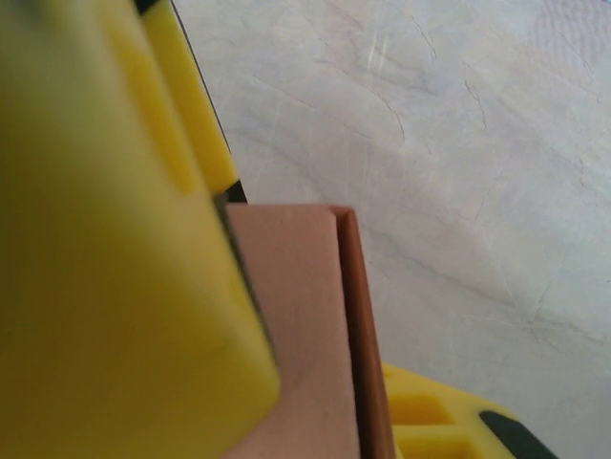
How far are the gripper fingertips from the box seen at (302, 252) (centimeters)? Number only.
3.6

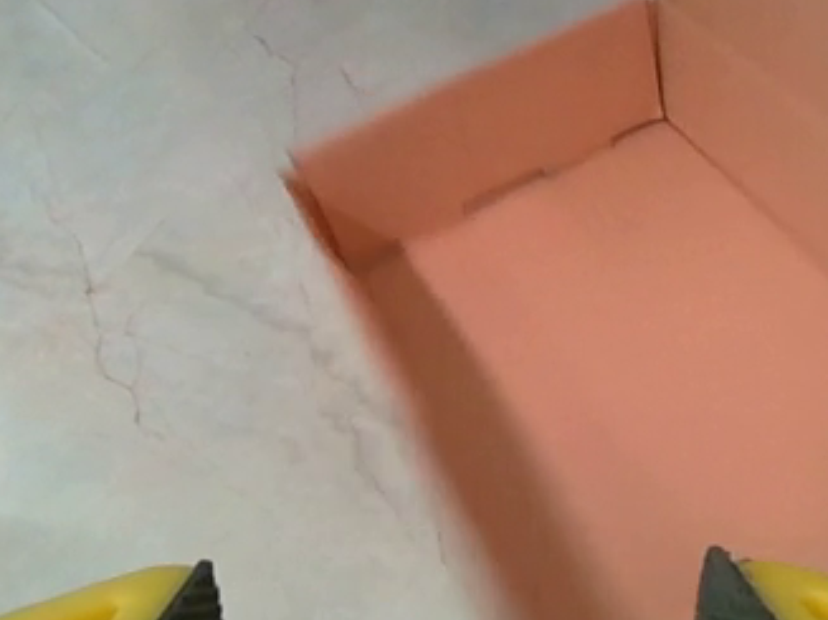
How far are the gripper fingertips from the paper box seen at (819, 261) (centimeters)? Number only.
16.5

